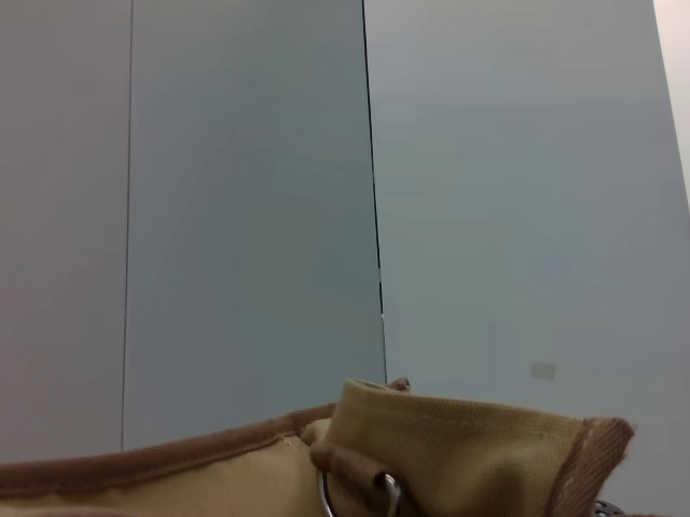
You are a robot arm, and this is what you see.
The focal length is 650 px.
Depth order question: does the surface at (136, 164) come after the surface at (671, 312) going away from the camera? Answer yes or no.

No

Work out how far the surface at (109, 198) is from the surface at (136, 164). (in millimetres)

Around 43 mm

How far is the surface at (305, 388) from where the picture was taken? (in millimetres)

Around 707 mm

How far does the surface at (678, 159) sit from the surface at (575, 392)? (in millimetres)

Around 291 mm

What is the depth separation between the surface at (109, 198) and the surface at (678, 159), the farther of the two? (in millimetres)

Around 216 mm

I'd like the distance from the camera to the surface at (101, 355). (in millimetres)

Around 516 mm

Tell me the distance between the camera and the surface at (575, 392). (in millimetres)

Around 762 mm

